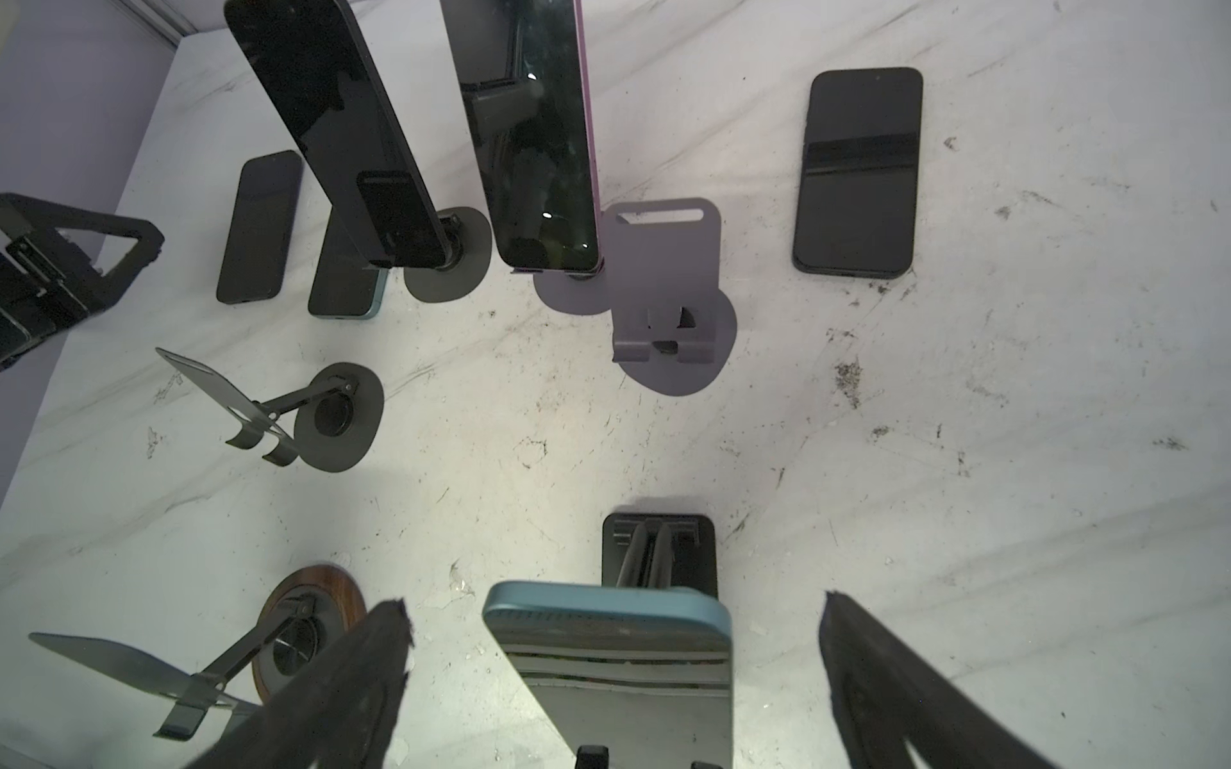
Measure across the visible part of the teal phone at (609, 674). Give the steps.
True size ~ 6.9 cm
Opposite edges: (519, 672), (731, 678)
Size in the image = sqrt((731 - 519)**2 + (678 - 672)**2) = 212 px
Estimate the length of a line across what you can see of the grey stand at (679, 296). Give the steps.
True size ~ 6.0 cm
Opposite edges: (610, 303), (721, 292)
Size in the image = sqrt((721 - 610)**2 + (303 - 292)**2) = 112 px
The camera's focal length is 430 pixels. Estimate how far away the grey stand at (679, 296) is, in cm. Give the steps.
Distance = focal length * true size / size in the image = 430 * 6.0 / 112 = 23.0 cm
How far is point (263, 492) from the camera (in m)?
0.355
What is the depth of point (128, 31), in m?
0.540
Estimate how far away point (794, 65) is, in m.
0.335
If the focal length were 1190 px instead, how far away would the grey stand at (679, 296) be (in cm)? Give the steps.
Distance = focal length * true size / size in the image = 1190 * 6.0 / 112 = 63.8 cm
